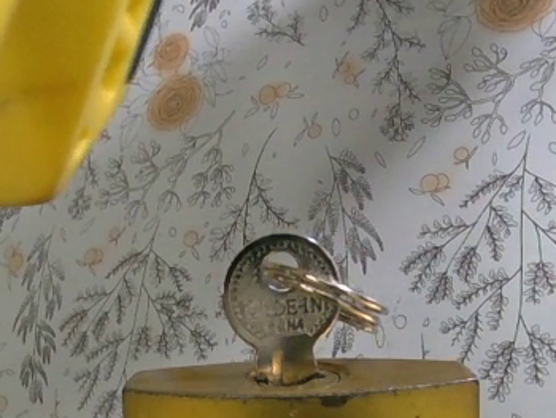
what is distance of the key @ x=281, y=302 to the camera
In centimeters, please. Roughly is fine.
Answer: Maybe 8 centimeters.
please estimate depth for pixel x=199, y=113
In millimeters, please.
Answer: Depth: 382 millimeters.
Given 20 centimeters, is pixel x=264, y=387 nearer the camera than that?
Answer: Yes
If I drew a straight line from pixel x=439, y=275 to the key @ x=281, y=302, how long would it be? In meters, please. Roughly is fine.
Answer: roughly 0.21 meters
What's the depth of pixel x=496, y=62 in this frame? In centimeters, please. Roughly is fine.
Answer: 31 centimeters or so.
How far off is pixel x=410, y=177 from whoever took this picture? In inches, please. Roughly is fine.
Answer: I'd estimate 12 inches.
